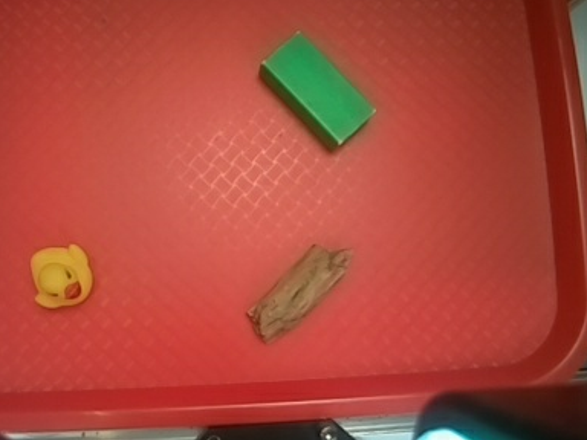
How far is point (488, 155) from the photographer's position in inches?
11.78

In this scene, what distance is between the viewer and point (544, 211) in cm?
30.0

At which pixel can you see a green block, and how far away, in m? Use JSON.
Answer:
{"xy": [318, 89], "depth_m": 0.279}

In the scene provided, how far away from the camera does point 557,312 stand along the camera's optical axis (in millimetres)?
291

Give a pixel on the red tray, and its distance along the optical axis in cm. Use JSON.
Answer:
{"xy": [147, 136], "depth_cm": 27.2}

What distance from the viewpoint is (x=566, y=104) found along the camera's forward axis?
296mm

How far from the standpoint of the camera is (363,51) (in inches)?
11.68

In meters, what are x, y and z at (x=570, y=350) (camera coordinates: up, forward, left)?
(-0.069, 0.275, -0.149)

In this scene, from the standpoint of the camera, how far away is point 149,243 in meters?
0.264

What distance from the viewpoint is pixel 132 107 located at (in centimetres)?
27.3

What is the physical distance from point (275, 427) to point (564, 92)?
0.242 m

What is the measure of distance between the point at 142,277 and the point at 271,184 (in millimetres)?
86

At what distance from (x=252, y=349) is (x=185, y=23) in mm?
184

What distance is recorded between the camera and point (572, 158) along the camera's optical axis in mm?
291

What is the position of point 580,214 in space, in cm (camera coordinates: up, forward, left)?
(0.3, 28.6, -15.6)

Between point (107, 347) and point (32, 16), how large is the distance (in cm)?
19.0

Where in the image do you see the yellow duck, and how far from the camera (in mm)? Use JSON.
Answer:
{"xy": [61, 275], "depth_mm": 248}
